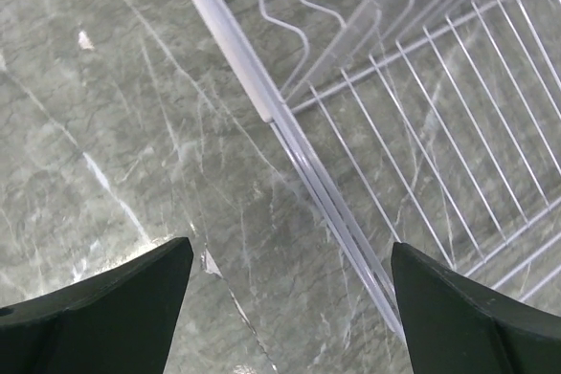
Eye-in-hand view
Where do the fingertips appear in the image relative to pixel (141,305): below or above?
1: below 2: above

2: above

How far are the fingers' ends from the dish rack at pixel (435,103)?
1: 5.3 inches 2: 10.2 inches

2: 10.2 inches

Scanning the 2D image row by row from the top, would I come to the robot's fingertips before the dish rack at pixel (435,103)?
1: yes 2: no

2: no

